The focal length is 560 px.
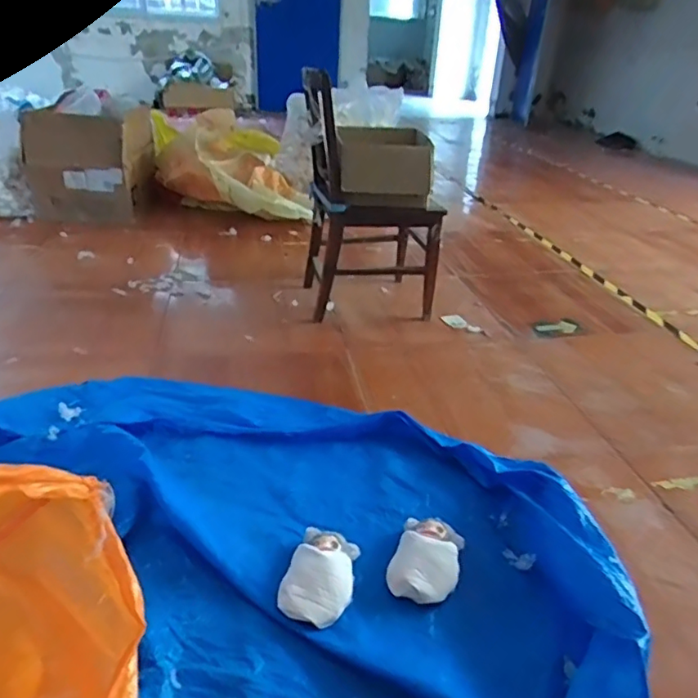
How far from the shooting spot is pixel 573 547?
0.985 meters

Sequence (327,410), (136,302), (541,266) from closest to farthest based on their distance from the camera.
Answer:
(327,410) < (136,302) < (541,266)

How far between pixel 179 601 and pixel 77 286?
1.521 m

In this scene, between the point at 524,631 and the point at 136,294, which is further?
the point at 136,294

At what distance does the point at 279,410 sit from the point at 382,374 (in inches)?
13.03

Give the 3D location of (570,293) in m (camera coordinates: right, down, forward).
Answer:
(0.863, -0.218, 2.172)

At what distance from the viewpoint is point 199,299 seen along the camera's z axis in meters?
1.998

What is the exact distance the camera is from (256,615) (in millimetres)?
953

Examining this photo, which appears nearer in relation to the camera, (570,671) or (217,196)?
(570,671)

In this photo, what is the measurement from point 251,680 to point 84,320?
146.5 cm

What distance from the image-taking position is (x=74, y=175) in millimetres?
2412

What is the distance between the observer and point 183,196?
268.9 centimetres

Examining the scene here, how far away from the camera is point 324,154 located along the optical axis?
5.551 ft

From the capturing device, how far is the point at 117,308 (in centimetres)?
198.7

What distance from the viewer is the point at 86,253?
2.201 metres

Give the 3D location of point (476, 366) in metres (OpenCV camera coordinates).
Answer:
(0.385, 0.053, 1.693)

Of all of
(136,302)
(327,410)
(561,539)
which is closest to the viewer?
(561,539)

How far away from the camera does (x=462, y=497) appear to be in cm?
120.8

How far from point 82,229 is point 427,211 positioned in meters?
1.627

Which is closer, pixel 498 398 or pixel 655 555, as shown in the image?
pixel 655 555

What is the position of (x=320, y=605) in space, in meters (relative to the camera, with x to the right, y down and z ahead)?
(-0.048, 0.435, 0.948)

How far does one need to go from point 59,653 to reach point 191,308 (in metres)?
1.446

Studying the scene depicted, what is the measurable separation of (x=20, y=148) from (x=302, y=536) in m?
2.193
